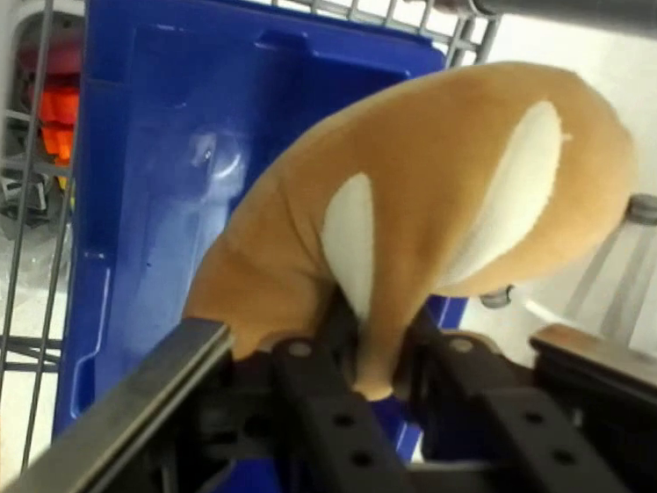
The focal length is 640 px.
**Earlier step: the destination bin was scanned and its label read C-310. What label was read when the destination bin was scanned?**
C-310

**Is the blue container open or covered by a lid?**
The blue container is open, with no lid on it.

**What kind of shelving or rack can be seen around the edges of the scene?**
A metal wire rack is visible around the edges.

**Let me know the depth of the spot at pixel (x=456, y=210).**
about 14.2 cm

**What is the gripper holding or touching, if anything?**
The gripper is holding a soft, plush-looking tan item with white patches.

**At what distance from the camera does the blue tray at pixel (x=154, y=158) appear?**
about 23.4 cm

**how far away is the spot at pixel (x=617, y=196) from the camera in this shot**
about 15.6 cm

